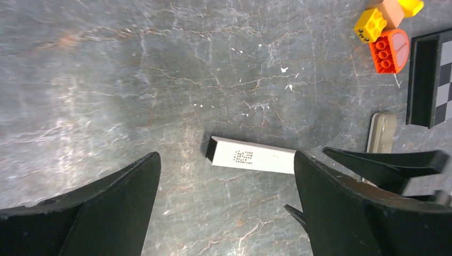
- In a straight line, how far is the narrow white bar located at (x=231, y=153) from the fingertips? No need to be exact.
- 11 centimeters
